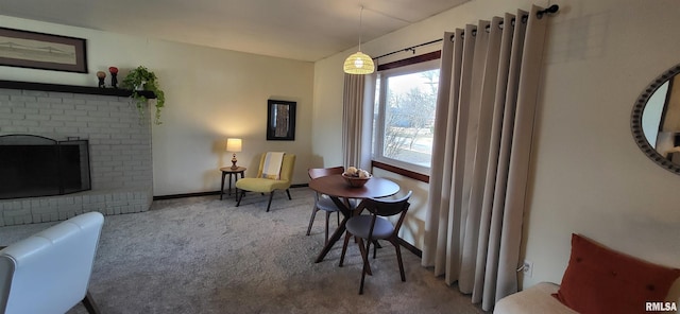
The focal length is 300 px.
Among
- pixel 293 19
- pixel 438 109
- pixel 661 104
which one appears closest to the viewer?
pixel 661 104

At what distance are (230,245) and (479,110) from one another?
101 inches

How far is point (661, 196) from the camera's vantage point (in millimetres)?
1428

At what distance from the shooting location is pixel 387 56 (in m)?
3.37

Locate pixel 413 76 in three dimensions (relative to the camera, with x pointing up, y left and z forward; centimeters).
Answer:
(84, -77, 311)

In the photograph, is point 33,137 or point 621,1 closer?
point 621,1

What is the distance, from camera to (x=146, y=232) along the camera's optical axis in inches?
126

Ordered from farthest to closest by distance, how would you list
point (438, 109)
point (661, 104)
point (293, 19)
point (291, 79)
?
point (291, 79) > point (293, 19) > point (438, 109) > point (661, 104)

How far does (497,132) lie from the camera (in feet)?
6.64

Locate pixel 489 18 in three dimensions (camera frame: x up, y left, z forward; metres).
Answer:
(1.05, -1.13, 2.26)

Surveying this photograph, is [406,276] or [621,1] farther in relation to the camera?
[406,276]

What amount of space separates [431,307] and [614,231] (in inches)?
46.3

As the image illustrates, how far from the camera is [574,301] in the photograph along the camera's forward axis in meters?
1.56

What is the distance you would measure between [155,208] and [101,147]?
101 centimetres

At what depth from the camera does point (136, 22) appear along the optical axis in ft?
11.1

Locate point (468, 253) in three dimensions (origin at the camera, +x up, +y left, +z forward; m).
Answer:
(-0.73, -0.97, 2.26)

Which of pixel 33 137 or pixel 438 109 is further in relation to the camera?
pixel 33 137

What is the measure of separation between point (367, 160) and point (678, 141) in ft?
8.50

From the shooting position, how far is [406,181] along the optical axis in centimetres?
313

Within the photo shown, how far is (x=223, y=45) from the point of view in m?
4.27

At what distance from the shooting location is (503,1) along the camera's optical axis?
7.05 feet

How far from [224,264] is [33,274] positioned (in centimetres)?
138

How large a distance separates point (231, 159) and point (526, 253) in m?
4.17
